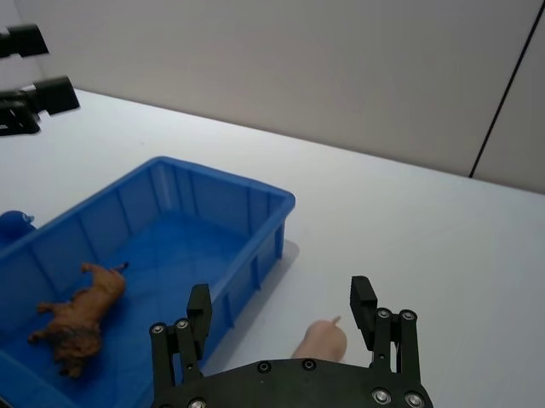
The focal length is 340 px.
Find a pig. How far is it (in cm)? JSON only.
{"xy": [323, 341], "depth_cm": 22.6}
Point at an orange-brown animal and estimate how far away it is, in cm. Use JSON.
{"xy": [81, 310], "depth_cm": 26.2}
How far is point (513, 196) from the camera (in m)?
0.446
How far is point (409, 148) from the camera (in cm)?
51.0
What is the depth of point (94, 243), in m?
0.327
